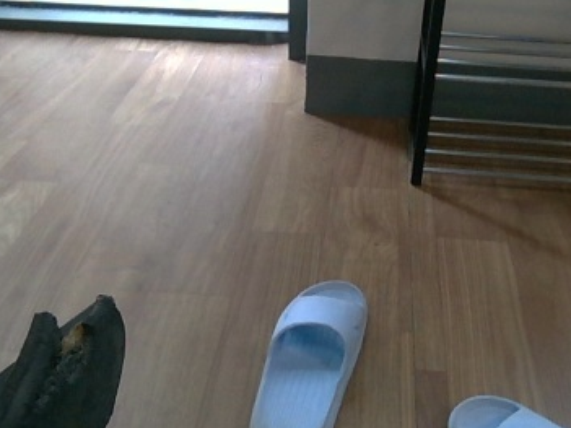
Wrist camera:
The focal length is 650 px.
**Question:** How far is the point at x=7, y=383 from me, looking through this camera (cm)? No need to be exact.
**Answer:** It's roughly 8 cm from the lens.

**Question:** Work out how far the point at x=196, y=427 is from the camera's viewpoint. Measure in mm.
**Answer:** Approximately 671 mm.

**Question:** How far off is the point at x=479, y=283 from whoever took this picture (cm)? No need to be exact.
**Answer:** Roughly 81 cm from the viewpoint.

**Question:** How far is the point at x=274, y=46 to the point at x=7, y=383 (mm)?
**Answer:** approx 1445 mm

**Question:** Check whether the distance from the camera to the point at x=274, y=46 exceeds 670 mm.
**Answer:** yes

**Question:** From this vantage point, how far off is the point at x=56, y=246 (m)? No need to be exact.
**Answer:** Estimated at 0.90 m.

